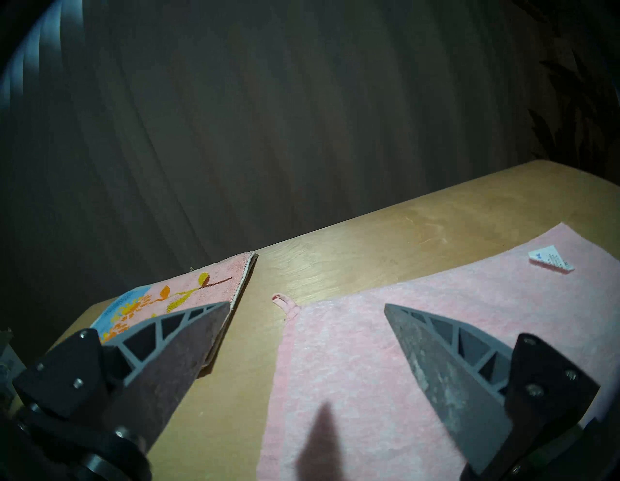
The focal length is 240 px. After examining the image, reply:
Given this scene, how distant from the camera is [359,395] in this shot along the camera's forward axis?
0.155 m

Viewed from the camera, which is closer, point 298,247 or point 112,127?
point 298,247

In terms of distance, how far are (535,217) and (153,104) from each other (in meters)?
1.212

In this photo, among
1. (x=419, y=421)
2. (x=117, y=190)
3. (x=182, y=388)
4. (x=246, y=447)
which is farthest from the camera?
(x=117, y=190)

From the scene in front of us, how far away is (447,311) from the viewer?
189 mm

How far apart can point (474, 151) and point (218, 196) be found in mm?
1081

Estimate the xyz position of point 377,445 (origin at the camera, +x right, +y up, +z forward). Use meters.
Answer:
(0.043, -0.123, 0.122)

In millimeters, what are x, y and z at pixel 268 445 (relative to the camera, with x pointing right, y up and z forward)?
(-26, -143, 143)

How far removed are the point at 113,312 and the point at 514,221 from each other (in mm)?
711

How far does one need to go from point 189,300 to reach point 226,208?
714 mm

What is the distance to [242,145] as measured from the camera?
3.017ft

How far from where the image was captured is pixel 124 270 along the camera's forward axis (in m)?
1.137

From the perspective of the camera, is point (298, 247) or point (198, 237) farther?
point (198, 237)

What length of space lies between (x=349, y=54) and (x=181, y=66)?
642 millimetres

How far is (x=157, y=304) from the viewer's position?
1.303ft

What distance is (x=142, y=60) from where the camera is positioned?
780 mm

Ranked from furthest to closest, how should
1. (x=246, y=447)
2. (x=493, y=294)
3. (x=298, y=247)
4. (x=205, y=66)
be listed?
(x=205, y=66)
(x=298, y=247)
(x=493, y=294)
(x=246, y=447)

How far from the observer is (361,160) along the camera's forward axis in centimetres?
90.9

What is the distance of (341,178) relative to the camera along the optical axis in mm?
943

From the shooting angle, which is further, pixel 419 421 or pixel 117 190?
pixel 117 190

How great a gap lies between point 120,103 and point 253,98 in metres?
0.587

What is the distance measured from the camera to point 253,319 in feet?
0.946

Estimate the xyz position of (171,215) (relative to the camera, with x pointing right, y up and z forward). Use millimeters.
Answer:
(-614, 107, 1032)
